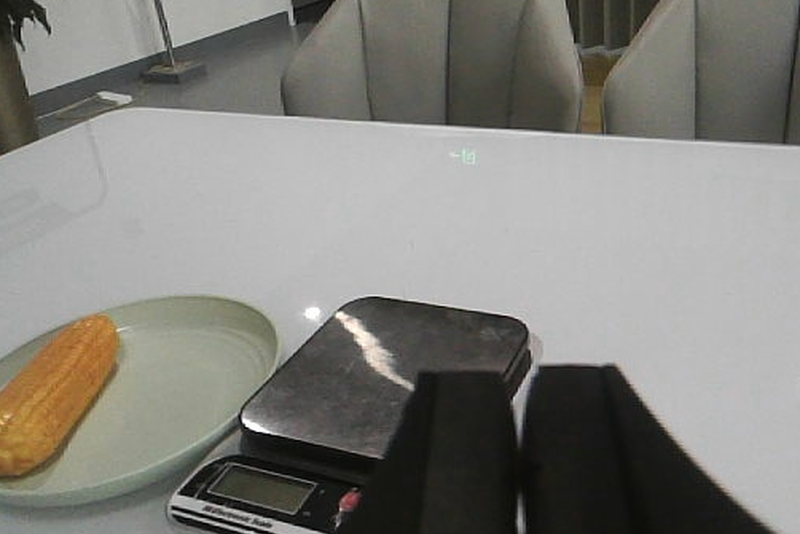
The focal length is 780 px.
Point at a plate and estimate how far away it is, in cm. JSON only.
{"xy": [198, 354], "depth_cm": 55.1}
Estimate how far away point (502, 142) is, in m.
0.93
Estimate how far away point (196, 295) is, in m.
0.58
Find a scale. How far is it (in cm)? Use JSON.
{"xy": [276, 498], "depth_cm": 40.2}
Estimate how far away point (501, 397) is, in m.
0.11
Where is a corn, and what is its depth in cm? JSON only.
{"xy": [47, 399], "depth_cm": 46.6}
